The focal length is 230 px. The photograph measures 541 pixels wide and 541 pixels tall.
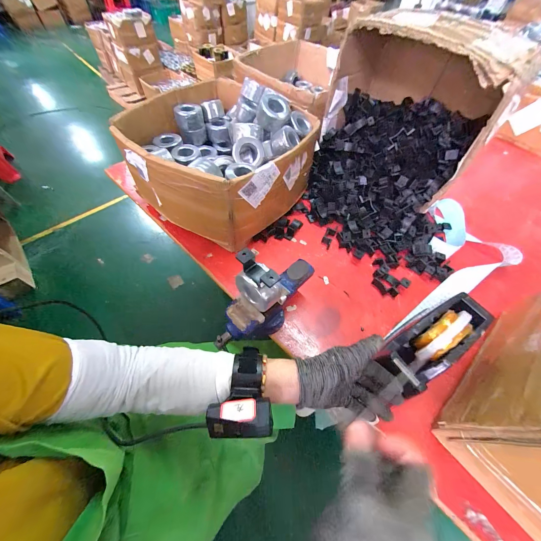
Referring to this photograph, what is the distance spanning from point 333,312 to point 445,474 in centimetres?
26.7

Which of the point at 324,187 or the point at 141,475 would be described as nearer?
the point at 141,475

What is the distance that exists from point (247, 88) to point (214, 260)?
1.290 feet

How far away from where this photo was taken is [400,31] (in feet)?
1.38

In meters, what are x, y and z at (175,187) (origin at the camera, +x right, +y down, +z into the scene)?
(-0.171, -0.150, 0.424)

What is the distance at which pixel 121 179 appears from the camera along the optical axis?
0.62 m

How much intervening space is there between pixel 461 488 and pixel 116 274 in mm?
1723

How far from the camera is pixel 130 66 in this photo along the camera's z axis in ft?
6.55

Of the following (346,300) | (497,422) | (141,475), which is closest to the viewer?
(497,422)

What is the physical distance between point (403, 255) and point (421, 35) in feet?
1.27

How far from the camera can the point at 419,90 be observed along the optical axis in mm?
638

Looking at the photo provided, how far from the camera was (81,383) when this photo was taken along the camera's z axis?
23.6 cm

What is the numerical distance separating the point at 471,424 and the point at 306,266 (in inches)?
11.40

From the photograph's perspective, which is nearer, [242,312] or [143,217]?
[242,312]

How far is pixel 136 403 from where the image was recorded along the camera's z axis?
0.28 meters

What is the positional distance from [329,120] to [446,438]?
0.72 metres

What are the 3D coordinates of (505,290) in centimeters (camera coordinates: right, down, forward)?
(50.8, 4.3, 50.6)

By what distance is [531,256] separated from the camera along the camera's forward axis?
57.8cm

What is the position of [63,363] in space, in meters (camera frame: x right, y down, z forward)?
(-0.192, 0.087, 0.218)

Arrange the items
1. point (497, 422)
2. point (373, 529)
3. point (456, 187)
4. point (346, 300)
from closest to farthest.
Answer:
point (373, 529), point (497, 422), point (346, 300), point (456, 187)

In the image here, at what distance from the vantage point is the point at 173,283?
4.291 feet

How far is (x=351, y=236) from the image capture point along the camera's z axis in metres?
0.53

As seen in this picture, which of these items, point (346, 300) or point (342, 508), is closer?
point (342, 508)
